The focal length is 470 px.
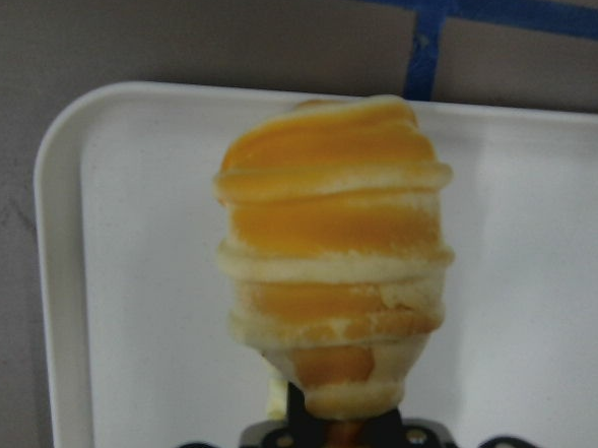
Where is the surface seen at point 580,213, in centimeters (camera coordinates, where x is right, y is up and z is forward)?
(10.5, 0.4, 17.6)

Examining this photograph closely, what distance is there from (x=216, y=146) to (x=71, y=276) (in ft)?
0.23

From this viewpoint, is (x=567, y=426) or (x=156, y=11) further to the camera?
(x=567, y=426)

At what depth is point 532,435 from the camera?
7.84 inches

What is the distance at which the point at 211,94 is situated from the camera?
5.89 inches

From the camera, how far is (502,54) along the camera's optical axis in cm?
16.3

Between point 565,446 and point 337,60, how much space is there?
7.38 inches

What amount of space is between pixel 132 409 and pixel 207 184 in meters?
0.10

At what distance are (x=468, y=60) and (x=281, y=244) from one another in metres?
0.10

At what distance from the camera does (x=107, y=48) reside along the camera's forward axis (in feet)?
0.51

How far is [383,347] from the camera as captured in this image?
0.12 metres

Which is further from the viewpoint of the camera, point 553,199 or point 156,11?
point 553,199

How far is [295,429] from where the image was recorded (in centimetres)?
11.7

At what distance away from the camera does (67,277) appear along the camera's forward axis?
0.17 meters

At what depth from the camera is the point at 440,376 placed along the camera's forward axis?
7.46 inches

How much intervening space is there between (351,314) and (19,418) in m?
0.15

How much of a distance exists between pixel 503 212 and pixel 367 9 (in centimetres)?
8.7

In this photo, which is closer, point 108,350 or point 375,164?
point 375,164

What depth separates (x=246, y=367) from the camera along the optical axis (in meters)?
0.18

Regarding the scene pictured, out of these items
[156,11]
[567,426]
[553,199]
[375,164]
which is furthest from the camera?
[567,426]

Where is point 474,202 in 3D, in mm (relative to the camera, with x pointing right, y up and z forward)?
(64, 8, 172)

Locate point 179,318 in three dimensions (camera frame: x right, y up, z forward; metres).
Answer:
(-0.045, -0.035, 0.176)

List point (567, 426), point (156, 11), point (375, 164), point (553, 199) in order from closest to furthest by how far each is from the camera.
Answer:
point (375, 164)
point (156, 11)
point (553, 199)
point (567, 426)
